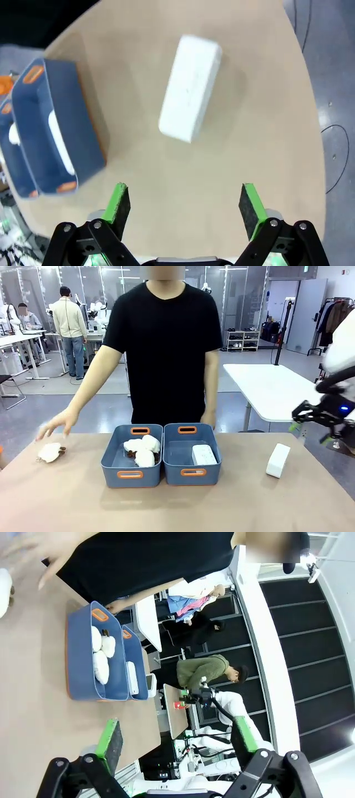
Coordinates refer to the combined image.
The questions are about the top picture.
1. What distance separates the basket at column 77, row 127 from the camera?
Approximately 0.362 metres
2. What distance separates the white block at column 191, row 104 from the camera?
Approximately 0.249 metres
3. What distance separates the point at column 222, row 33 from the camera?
Approximately 0.278 metres
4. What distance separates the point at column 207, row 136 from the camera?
Approximately 0.327 metres
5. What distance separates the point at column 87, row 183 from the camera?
Approximately 0.459 metres
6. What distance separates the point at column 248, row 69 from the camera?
Approximately 0.279 metres
